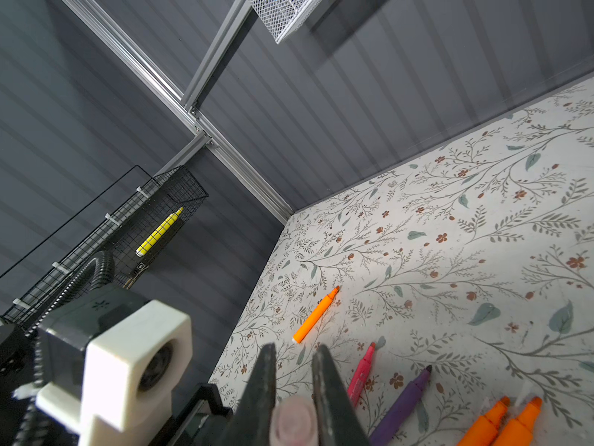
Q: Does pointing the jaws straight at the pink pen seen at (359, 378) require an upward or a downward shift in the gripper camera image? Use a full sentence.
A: Head down to aim at the pink pen seen at (359, 378).
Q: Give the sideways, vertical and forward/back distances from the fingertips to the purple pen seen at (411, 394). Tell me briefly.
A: 125 millimeters right, 188 millimeters down and 94 millimeters forward, gripper frame.
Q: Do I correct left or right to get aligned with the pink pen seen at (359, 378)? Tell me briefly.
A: Hmm, right.
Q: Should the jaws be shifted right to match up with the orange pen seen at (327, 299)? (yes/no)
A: Yes
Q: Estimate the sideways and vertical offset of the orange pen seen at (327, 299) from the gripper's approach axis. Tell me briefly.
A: Shift 60 millimeters right and 239 millimeters down.
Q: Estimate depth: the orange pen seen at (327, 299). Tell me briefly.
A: 450 millimeters, roughly.
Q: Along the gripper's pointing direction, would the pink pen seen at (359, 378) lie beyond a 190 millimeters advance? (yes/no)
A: No
